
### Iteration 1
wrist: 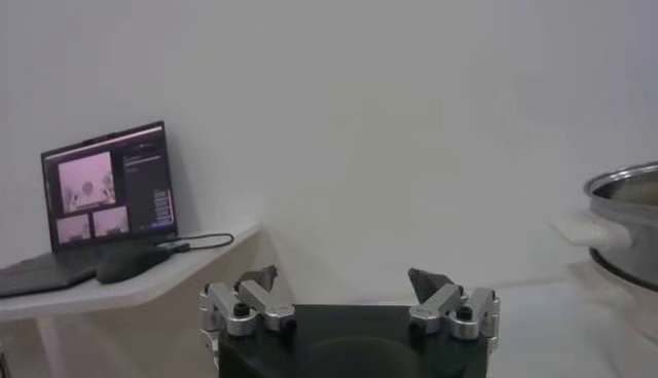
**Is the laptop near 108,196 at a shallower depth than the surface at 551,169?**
nope


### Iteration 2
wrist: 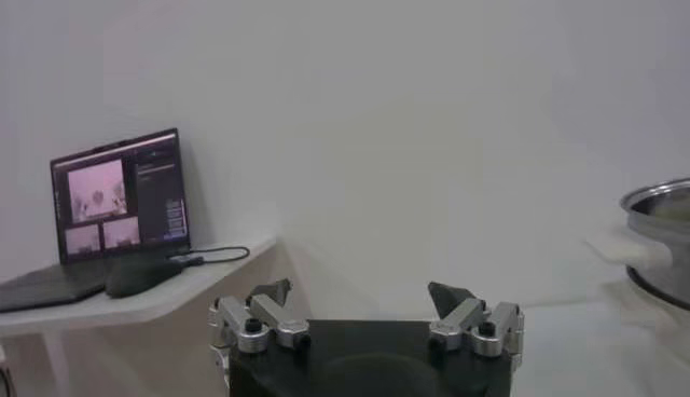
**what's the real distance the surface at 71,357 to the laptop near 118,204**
17.8 inches

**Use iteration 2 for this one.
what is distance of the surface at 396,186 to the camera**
26.2 inches

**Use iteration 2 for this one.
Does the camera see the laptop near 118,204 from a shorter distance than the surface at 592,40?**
nope

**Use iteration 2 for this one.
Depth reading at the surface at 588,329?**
20.3 inches

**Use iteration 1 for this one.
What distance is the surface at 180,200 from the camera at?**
30.4 inches

